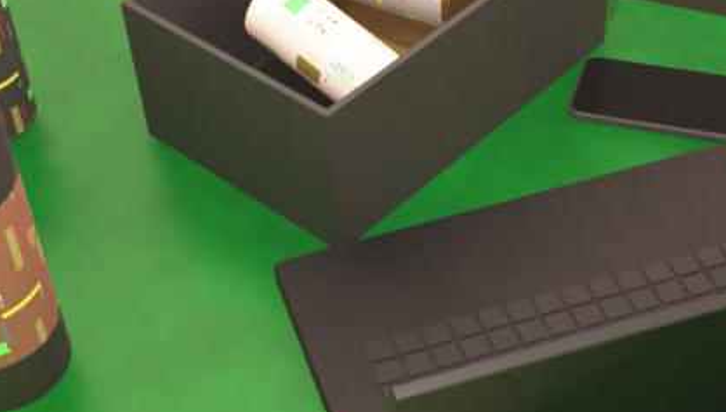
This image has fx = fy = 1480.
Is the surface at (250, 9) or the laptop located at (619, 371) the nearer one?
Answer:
laptop located at (619, 371)
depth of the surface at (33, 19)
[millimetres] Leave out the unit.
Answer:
1228
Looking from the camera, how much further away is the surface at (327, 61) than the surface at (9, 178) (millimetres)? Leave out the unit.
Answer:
188
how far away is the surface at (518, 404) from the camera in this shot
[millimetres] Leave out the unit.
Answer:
703
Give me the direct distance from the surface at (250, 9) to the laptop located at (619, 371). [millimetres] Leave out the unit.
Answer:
454
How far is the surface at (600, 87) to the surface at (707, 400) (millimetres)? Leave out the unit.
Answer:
360
